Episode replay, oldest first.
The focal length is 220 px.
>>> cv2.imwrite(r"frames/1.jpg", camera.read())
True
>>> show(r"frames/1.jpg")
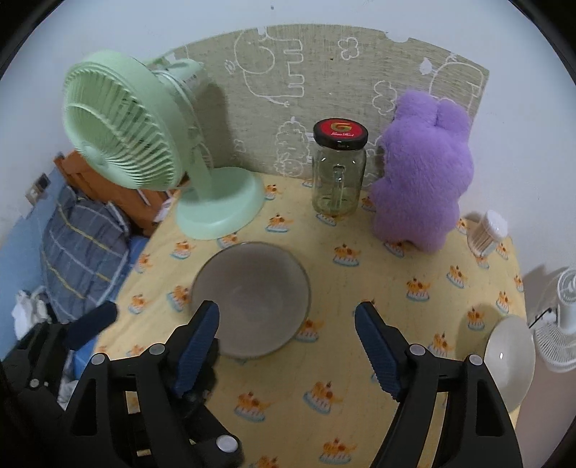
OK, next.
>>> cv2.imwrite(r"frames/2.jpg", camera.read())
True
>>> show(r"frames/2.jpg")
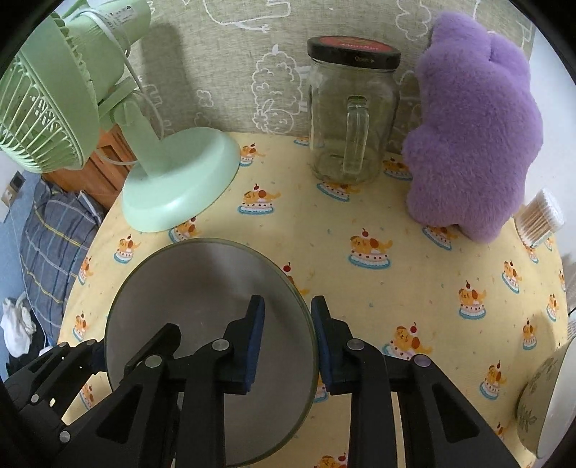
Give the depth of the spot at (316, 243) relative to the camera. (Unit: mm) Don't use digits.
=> one hundred eighty-nine millimetres
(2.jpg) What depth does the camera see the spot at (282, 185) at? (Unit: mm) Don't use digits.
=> two hundred twenty-two millimetres
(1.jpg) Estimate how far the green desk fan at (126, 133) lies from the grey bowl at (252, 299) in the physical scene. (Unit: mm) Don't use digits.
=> two hundred nineteen millimetres
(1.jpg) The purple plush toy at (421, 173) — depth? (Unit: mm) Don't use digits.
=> two hundred twenty-two millimetres
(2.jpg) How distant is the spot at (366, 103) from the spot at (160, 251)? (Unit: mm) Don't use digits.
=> one hundred sixty-nine millimetres
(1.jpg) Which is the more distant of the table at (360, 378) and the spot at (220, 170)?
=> the spot at (220, 170)
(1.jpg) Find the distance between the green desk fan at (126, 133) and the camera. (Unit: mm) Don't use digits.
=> one hundred thirty-eight millimetres
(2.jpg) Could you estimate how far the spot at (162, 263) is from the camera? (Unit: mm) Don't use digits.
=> one hundred twenty-three millimetres
